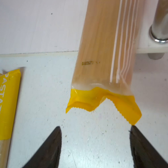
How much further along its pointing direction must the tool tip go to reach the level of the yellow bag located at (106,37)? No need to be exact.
6 cm
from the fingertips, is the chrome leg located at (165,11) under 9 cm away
no
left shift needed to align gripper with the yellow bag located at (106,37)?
no
